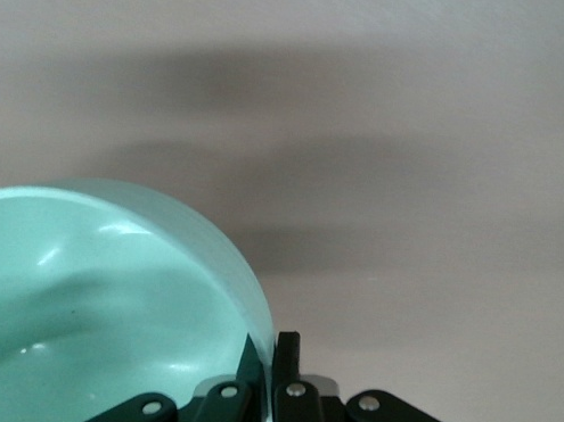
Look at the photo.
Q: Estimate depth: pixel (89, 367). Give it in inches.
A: Its depth is about 7 inches.
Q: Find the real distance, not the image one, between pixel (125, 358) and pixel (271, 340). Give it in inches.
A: It comes to 3 inches.
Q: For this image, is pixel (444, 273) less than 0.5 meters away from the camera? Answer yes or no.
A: Yes.
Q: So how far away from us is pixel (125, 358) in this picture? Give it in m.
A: Roughly 0.19 meters.
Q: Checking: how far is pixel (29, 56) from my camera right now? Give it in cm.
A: About 22 centimeters.
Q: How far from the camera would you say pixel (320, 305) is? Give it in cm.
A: I'd estimate 26 centimeters.
